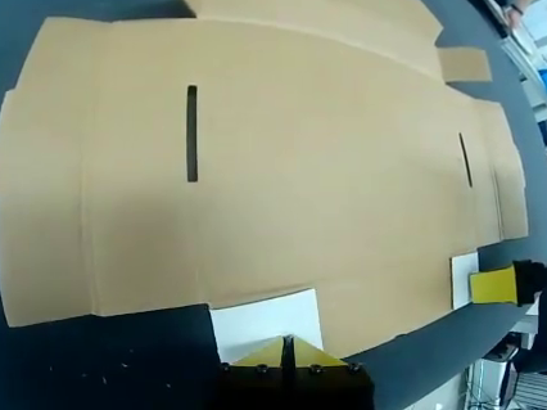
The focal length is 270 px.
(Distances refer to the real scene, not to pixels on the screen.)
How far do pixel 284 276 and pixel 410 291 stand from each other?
7.4 centimetres

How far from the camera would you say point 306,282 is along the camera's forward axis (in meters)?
0.111

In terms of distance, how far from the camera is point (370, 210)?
0.130m

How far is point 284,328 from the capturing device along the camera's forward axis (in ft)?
0.335

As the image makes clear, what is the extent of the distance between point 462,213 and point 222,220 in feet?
0.535

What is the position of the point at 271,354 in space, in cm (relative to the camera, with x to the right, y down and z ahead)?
(-0.1, 5.4, 8.7)

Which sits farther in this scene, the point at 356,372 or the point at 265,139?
the point at 265,139

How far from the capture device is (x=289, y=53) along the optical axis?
0.137 m

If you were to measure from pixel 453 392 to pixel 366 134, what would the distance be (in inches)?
67.20

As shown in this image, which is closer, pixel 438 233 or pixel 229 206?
pixel 229 206

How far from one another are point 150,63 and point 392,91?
146 mm

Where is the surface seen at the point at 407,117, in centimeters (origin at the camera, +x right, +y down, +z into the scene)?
(8.7, -6.1, 15.8)

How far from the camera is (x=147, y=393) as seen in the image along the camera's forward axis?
7.9cm

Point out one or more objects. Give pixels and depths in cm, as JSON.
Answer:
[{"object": "flat box", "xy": [276, 171], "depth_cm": 11.8}]

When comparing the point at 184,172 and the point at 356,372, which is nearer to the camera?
the point at 356,372

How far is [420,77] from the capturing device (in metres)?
0.178

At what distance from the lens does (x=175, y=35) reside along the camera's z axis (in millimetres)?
118

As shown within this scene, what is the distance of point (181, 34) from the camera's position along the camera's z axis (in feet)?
0.390
